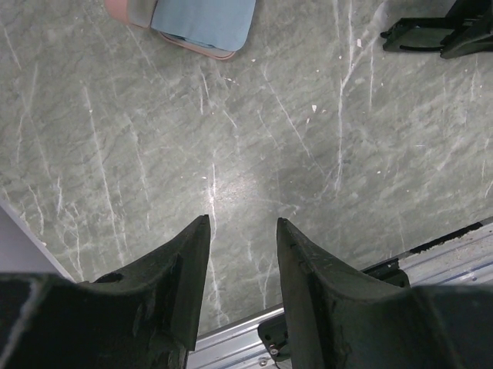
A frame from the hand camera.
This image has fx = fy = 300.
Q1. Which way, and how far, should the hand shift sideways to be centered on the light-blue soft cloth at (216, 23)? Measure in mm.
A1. 27 mm left

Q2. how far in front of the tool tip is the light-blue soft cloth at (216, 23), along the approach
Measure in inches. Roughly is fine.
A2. 7 in

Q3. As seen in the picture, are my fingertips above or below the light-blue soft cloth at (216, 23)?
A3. below

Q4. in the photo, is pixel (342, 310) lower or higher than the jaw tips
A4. lower

